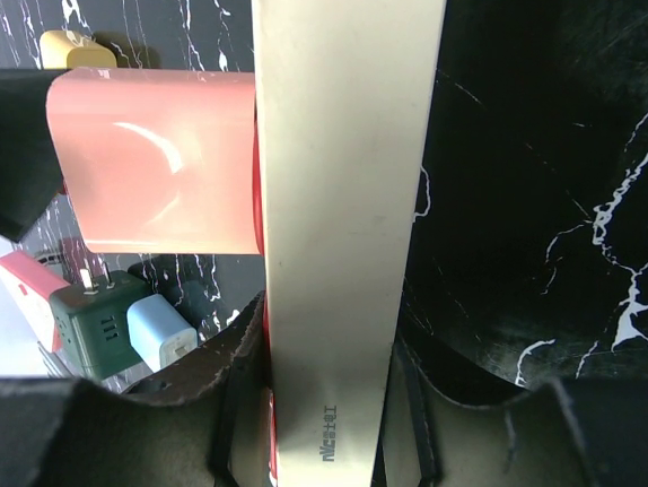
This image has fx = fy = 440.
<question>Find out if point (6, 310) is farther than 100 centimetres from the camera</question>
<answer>no</answer>
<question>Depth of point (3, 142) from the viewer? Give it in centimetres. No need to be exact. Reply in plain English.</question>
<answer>Relative to the camera, point (3, 142) sits at a depth of 12 centimetres.</answer>
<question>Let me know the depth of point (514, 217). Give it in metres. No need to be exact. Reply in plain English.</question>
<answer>From where the picture was taken, point (514, 217) is about 0.12 metres away.</answer>
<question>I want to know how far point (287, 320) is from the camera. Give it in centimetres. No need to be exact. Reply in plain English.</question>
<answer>Looking through the camera, point (287, 320) is about 10 centimetres away.</answer>
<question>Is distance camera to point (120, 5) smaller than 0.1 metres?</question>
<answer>no</answer>
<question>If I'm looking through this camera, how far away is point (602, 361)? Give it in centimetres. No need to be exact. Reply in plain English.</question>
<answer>The distance from the camera to point (602, 361) is 11 centimetres.</answer>
